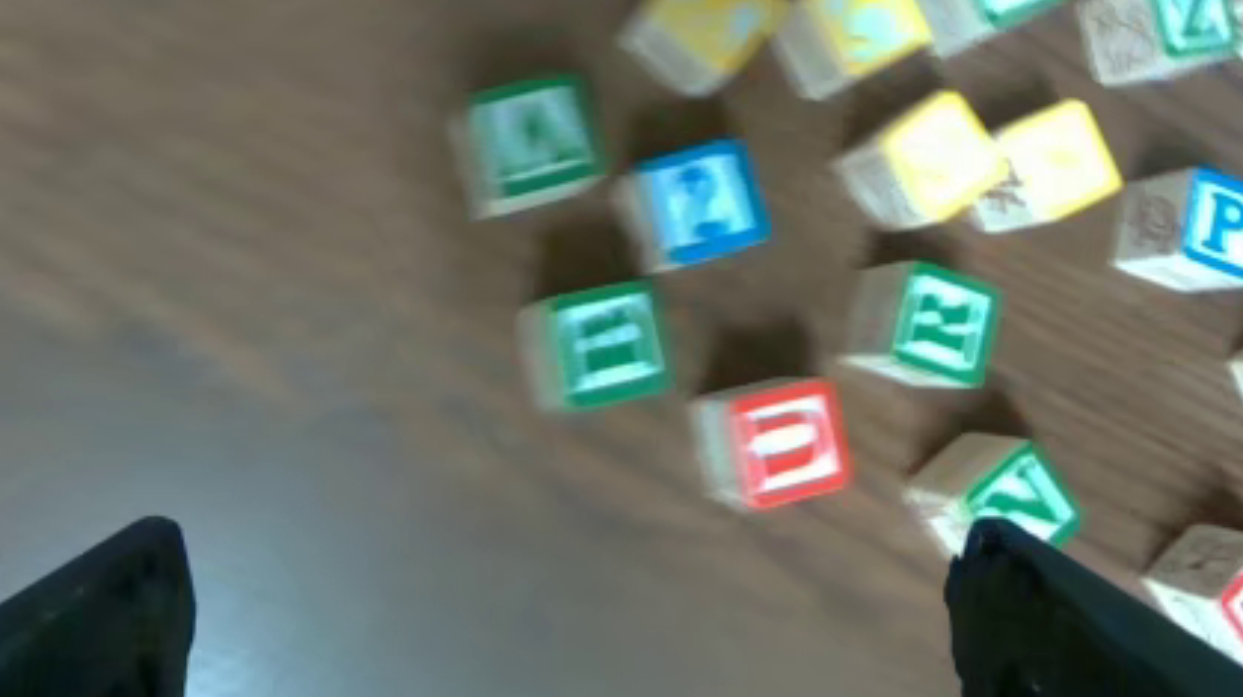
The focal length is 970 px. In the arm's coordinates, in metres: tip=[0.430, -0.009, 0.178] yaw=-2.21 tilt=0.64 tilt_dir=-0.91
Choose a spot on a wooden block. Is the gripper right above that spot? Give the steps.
Wooden block: pixel (772, 440)
Where the gripper would land: (432, 453)
Offset right in the picture ≈ 0.089 m
Offset up in the picture ≈ 0.005 m
Picture right, in the arm's axes = (cos(yaw), sin(yaw)) = (cos(-2.21), sin(-2.21)) = (-0.597, -0.803)
Picture up, in the arm's axes = (-sin(yaw), cos(yaw)) = (0.803, -0.597)
Move = offset right × picture right + offset up × picture up = 0.089 × (-0.597, -0.803) + 0.005 × (0.803, -0.597) = (-0.049, -0.074) m
Goal = tip + move = (0.430, -0.009) + (-0.049, -0.074) = (0.381, -0.083) m
Distance to move = √((-0.049)² + (-0.074)²) = 0.089 m
Lined up (within 0.02 m)? 0.089 ≥ 0.02, so no
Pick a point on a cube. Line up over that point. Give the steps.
Cube: pixel (1194, 215)
Where the gripper would land: (432, 453)
Offset right in the picture ≈ 0.227 m
Offset up in the picture ≈ 0.072 m
Picture right, in the arm's axes = (cos(yaw), sin(yaw)) = (cos(-2.21), sin(-2.21)) = (-0.597, -0.803)
Picture up, in the arm's axes = (-sin(yaw), cos(yaw)) = (0.803, -0.597)
Move = offset right × picture right + offset up × picture up = 0.227 × (-0.597, -0.803) + 0.072 × (0.803, -0.597) = (-0.078, -0.225) m
Goal = tip + move = (0.430, -0.009) + (-0.078, -0.225) = (0.352, -0.234) m
Distance to move = √((-0.078)² + (-0.225)²) = 0.238 m
Lined up before moving (within 0.02 m)? 0.238 ≥ 0.02, so no
